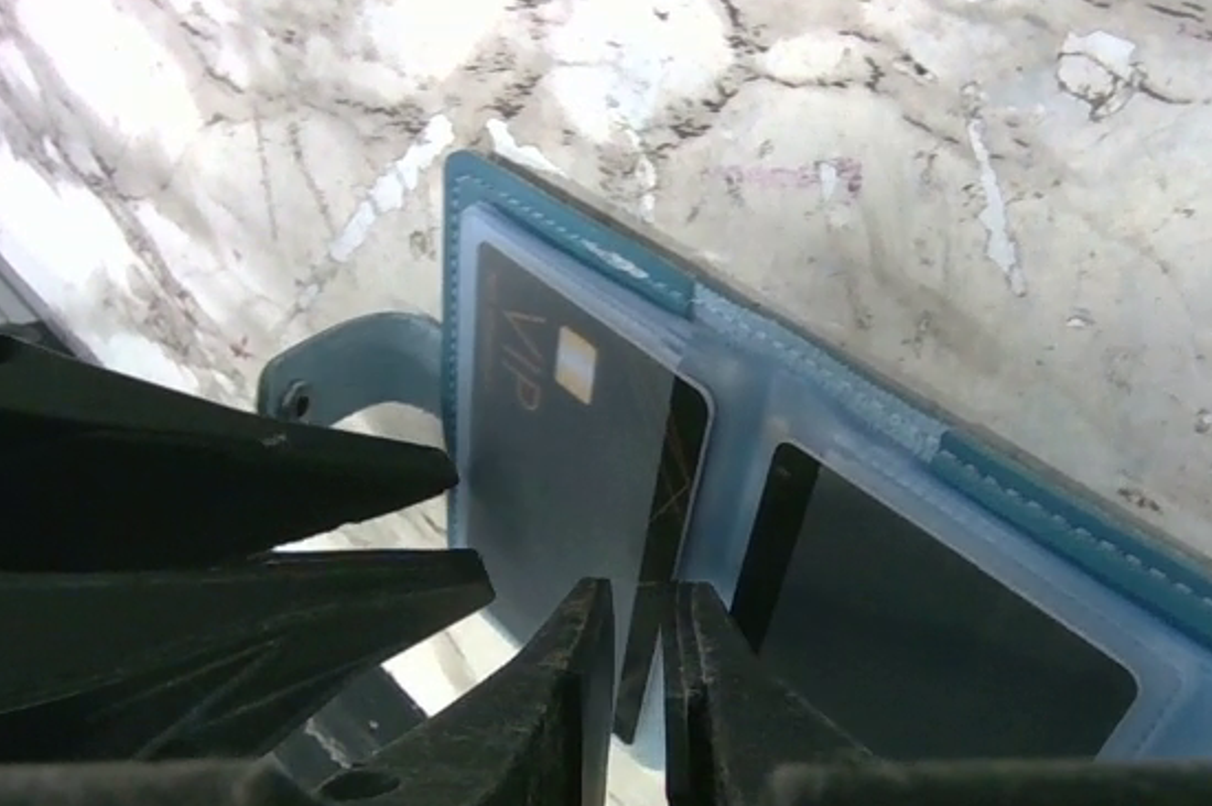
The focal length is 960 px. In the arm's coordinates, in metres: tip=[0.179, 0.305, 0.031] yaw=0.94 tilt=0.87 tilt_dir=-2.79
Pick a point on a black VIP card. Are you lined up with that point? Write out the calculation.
Black VIP card: pixel (591, 423)
Going straight down, the gripper lands at: (723, 554)
Gap right in the image ≈ -0.023 m
Gap up in the image ≈ 0.021 m
Image right, in the arm's axes = (cos(yaw), sin(yaw)) = (cos(0.94), sin(0.94)) = (0.590, 0.808)
Image up, in the arm's axes = (-sin(yaw), cos(yaw)) = (-0.808, 0.590)
Move = gap right * image right + gap up * image up = -0.023 * (0.590, 0.808) + 0.021 * (-0.808, 0.590) = (-0.031, -0.006) m
Target = tip + move = (0.179, 0.305) + (-0.031, -0.006) = (0.148, 0.299) m
Distance to move = sqrt((-0.031)^2 + (-0.006)^2) = 0.032 m
Lined up (within 0.02 m)? 0.032 >= 0.02, so no
